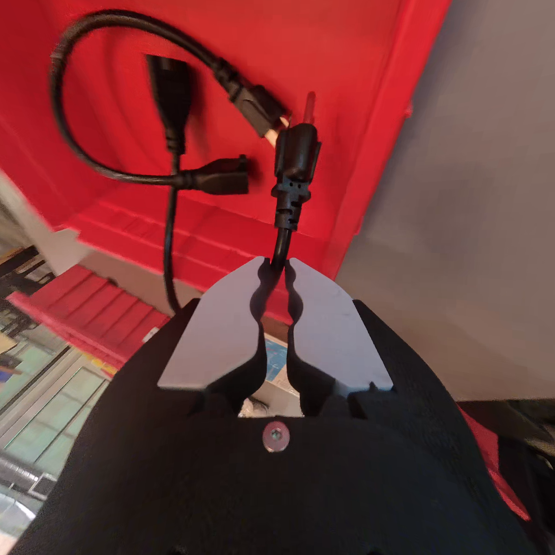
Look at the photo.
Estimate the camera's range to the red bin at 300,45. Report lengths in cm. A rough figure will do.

About 15 centimetres.

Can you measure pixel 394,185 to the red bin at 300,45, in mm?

About 114 millimetres.

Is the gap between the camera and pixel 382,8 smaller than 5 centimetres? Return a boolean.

False

